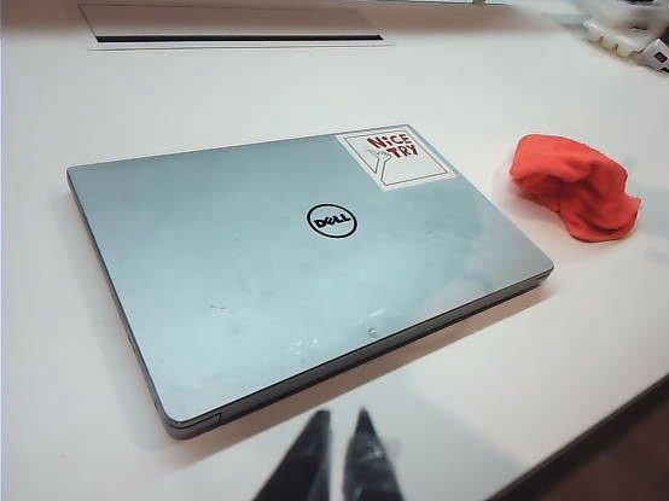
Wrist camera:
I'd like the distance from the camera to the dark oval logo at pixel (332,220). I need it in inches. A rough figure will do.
~17 inches.

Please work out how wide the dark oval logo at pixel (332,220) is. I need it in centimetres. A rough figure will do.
~4 centimetres.

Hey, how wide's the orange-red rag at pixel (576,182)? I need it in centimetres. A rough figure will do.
~8 centimetres.

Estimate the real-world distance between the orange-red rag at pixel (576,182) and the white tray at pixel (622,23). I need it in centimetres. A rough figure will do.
~62 centimetres.

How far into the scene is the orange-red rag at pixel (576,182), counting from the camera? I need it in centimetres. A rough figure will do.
~55 centimetres.

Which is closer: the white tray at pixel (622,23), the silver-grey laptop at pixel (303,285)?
The silver-grey laptop.

